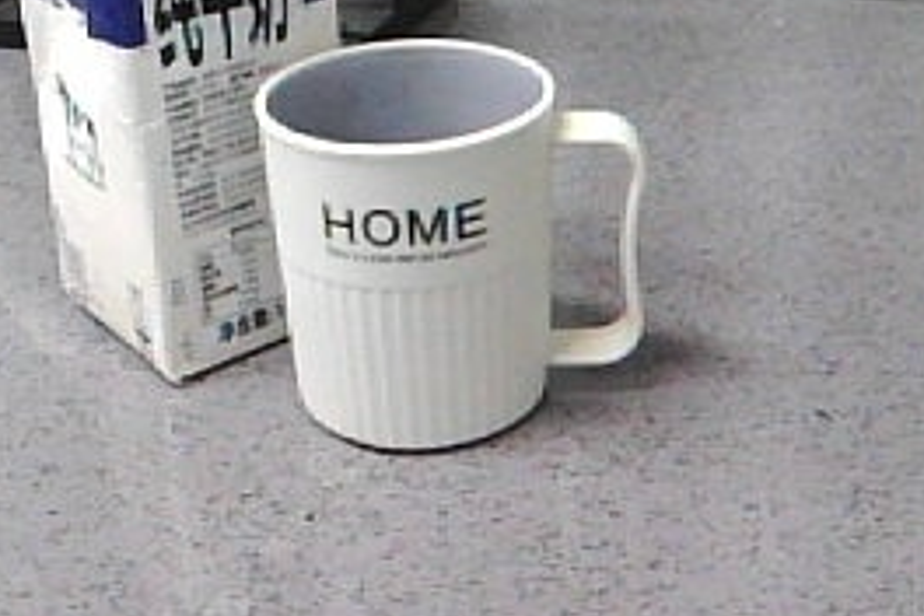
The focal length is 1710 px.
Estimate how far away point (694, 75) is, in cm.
70.3
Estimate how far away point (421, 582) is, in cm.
42.8
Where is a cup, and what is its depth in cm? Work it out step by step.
Location: (414, 243)
Opposite edges: (436, 40), (495, 431)
Size in the image = √((495 - 436)² + (431 - 40)²) = 395 px
Actual size ≈ 10.9 cm
Depth = focal length × actual size / size in the image = 1710 × 10.9 / 395 = 47.2 cm
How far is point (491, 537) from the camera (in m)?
0.443
